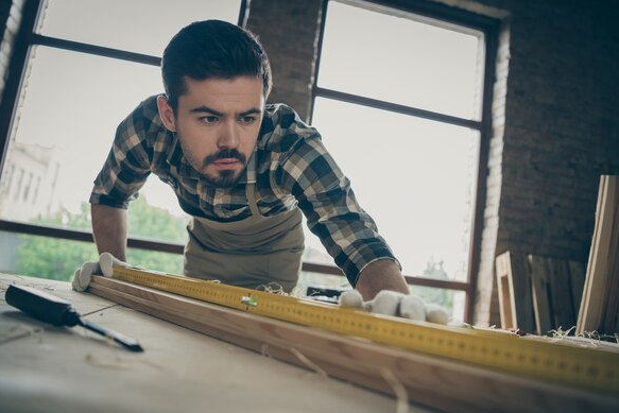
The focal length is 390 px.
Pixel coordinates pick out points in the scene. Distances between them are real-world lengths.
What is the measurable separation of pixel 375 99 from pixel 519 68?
4.81 feet

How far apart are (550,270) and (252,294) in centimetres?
337

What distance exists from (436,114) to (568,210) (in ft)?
5.08

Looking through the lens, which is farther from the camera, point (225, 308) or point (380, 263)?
point (380, 263)

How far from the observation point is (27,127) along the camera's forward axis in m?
3.31

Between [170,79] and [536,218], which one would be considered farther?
[536,218]

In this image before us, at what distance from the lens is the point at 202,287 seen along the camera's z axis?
1.07 metres

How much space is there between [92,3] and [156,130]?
100 inches

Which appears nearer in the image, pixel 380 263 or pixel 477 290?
pixel 380 263

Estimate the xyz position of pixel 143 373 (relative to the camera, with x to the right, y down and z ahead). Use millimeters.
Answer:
(-225, 226, 531)

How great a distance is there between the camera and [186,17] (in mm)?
3647

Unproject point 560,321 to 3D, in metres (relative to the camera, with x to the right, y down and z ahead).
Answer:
(2.09, 0.96, 3.24)

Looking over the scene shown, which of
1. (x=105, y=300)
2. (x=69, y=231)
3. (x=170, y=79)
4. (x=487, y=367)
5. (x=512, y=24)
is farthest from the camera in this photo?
(x=512, y=24)

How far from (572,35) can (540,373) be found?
4.64 meters

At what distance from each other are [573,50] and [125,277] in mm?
4594

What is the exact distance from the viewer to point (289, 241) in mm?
2038

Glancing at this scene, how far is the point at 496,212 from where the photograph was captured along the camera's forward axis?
3.61m

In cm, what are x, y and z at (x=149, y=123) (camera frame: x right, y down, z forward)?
(-74, -38, 182)

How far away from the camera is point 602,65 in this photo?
4.01 metres

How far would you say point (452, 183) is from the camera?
3.91m

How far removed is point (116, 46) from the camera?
344cm

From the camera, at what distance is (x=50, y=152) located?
10.8 ft

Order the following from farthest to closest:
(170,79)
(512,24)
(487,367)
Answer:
(512,24), (170,79), (487,367)
